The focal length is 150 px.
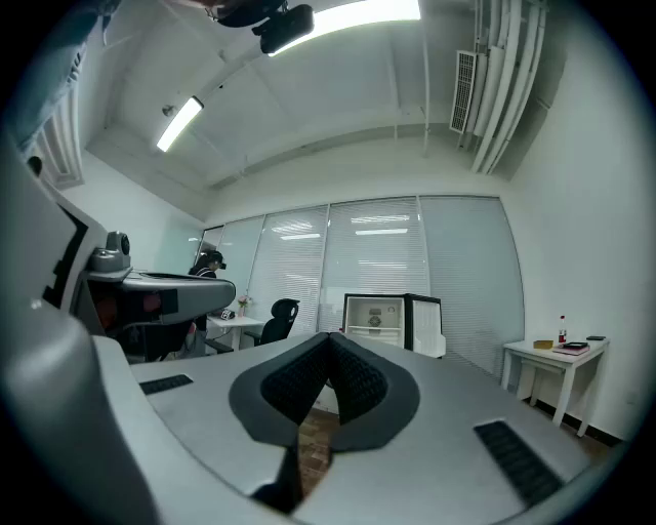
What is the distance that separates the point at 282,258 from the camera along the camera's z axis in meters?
2.008

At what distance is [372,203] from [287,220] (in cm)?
120.6

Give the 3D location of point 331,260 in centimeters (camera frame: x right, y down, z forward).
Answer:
(3.4, 0.0, 174.9)

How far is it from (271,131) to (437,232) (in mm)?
2809

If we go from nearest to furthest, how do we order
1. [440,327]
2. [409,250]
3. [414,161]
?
[440,327] < [409,250] < [414,161]

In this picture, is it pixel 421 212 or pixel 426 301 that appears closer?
pixel 426 301

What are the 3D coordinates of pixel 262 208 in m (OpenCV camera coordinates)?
(-1.125, -0.896, 2.472)

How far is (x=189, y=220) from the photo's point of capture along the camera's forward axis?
9.185 feet

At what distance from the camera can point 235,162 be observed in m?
2.564

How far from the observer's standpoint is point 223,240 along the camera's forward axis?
2.653m

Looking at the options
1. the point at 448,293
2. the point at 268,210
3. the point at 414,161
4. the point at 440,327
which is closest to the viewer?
the point at 440,327

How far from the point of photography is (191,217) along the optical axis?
2.808m

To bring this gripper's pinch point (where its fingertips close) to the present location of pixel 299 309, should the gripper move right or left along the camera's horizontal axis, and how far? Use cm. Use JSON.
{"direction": "left", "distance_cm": 32.2}

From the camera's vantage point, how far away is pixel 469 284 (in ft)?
3.816

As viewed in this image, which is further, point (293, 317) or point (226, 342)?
point (226, 342)

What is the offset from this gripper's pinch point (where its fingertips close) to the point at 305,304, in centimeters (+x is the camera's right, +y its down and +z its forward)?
(-24.8, 43.3, 159.7)

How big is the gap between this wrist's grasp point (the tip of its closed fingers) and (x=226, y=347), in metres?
1.266

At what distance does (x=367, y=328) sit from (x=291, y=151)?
303.0 centimetres

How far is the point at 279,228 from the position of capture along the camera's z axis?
2.199 metres

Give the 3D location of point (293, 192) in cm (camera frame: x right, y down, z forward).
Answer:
(-55.6, -109.5, 232.4)

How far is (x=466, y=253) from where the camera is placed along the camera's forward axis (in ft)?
4.080

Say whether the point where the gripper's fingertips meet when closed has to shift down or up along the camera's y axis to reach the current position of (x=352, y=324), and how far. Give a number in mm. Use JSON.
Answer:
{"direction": "down", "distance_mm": 439}

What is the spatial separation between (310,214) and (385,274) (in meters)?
1.261

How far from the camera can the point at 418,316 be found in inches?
34.89

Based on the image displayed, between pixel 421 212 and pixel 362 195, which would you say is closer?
pixel 421 212

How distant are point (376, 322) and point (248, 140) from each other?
10.840ft

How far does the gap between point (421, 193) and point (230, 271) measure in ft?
9.785
